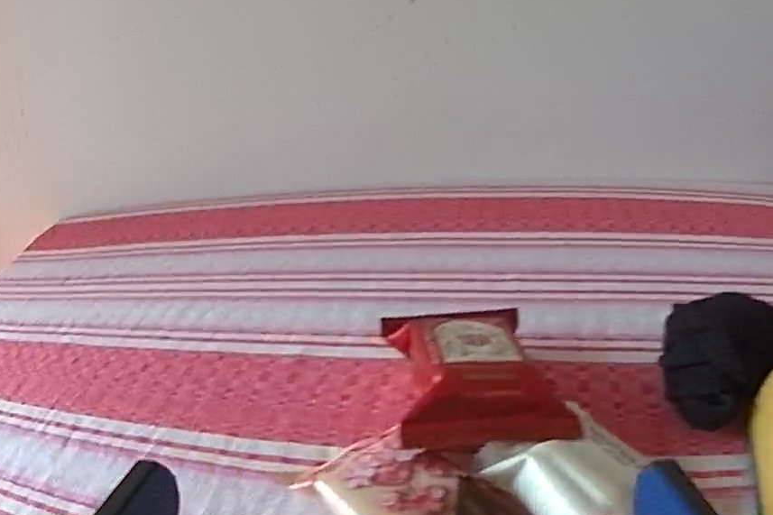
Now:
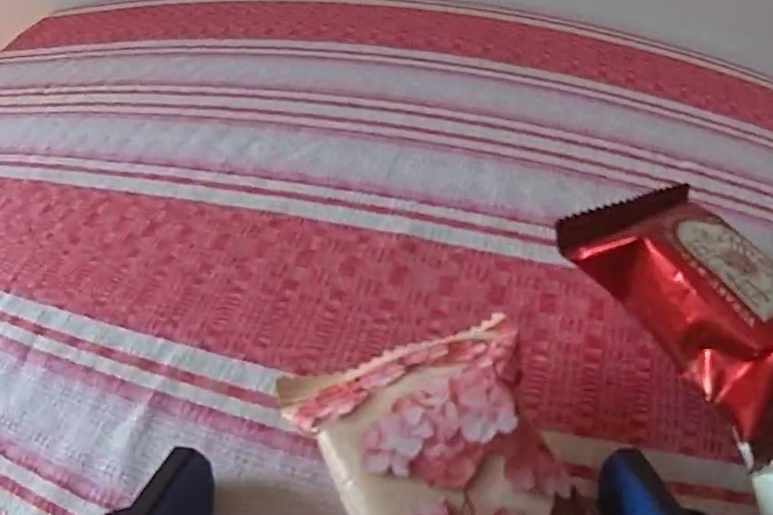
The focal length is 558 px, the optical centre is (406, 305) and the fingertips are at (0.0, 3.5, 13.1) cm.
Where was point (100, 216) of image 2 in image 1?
[112, 362]
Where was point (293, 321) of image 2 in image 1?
[229, 409]
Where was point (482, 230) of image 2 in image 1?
[348, 345]
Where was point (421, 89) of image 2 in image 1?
[321, 262]
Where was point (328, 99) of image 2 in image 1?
[259, 277]
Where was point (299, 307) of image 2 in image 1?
[232, 401]
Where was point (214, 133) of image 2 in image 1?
[184, 306]
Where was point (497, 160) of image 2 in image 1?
[365, 301]
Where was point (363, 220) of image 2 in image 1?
[274, 350]
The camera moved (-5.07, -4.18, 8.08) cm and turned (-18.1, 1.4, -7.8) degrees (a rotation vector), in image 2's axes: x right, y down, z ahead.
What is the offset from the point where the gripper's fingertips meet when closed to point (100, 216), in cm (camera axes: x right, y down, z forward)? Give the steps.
Match in image 1: (112, 362)
Lens distortion: too large to triangulate
Depth: about 16.6 cm
Right of the camera: about -10.3 cm
Down from the camera: about -3.0 cm
Offset = (right, down, depth) - fingertips = (-10.3, -3.0, 16.6) - (0.0, 3.5, 13.1) = (-10.3, -6.5, 3.5) cm
Between the fingers? no
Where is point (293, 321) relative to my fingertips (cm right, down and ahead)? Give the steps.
Match in image 1: (229, 409)
Lens distortion: small
With the camera's turn undone = (229, 409) rotated by (18.1, -1.4, 7.8) degrees = (214, 206)
Shift in y = 206 - 321 = -115 px
Pixels from centre = 206 - 305 = -99 px
Depth = (focal length * move down - pixels from centre * move ahead) / shift = (558 * (-4.18) - (-99) * 8.08) / (-115) = (-2332.44 - (-799.92)) / (-115) = -1532.52 / (-115) = 13.3 cm
Right of the camera = (x - centre x) * depth / focal length = (293 - 406) * 13.3 / 558 = -2.7 cm
Down from the camera = (y - centre y) * depth / focal length = (321 - 305) * 13.3 / 558 = 0.4 cm
Offset = (right, down, depth) - fingertips = (-2.7, 0.4, 13.3) - (0.0, 3.5, 13.1) = (-2.7, -3.1, 0.2) cm
Between the fingers? no
